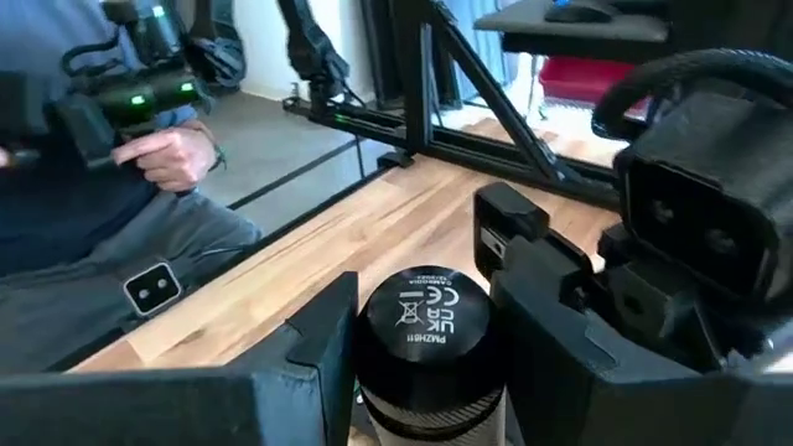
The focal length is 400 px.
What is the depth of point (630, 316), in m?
0.125
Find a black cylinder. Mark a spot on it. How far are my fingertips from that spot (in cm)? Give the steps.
Where the fingertips would meet: at (435, 291), depth ~ 10.9 cm
Black cylinder: at (428, 352), depth ~ 7.7 cm
Ahead = object depth - fingertip depth = 7.7 - 10.9 = -3.2 cm
Right of the fingertips ~ -0.5 cm
Down from the fingertips ~ 0.6 cm
Straight-line distance = sqrt(ahead**2 + right**2 + down**2) = sqrt((-3.2)**2 + (-0.5)**2 + 0.6**2) = 3.3 cm
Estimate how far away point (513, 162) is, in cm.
49.1
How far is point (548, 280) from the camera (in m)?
0.139
